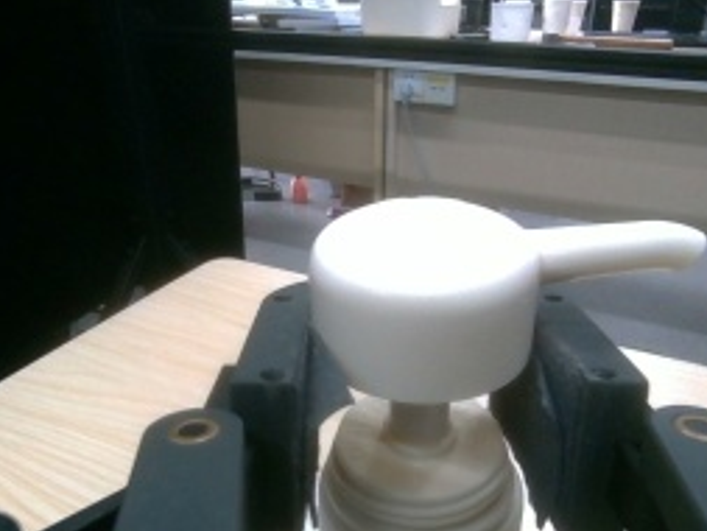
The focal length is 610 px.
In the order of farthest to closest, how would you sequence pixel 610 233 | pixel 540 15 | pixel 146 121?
pixel 540 15 → pixel 146 121 → pixel 610 233

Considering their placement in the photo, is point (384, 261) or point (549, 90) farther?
point (549, 90)

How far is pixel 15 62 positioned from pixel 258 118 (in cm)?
81.4

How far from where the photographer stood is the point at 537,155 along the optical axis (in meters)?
1.498

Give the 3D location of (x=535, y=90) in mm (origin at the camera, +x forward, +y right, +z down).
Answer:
(1440, 428, -410)

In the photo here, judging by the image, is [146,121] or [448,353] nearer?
[448,353]

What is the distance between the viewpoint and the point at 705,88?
3.363 ft

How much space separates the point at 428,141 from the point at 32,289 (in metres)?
1.026

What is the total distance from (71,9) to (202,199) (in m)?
0.472

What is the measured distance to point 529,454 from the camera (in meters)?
0.086

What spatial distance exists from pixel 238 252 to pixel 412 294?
4.803ft

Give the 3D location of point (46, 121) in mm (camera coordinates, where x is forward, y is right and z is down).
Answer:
(1236, -620, -290)

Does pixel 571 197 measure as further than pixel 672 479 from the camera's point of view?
Yes

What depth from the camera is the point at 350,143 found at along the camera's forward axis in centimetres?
176.3

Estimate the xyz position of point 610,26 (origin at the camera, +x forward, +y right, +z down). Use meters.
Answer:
(1.804, 0.759, -0.704)

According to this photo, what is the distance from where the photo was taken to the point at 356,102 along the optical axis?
66.89 inches

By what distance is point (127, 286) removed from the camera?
1481 mm

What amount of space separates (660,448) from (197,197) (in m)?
1.469

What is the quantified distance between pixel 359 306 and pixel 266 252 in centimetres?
211.0

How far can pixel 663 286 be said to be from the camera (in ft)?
6.351

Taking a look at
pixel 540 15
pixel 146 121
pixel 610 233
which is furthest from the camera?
pixel 540 15

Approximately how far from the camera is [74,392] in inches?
17.35

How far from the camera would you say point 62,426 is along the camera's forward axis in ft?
1.340
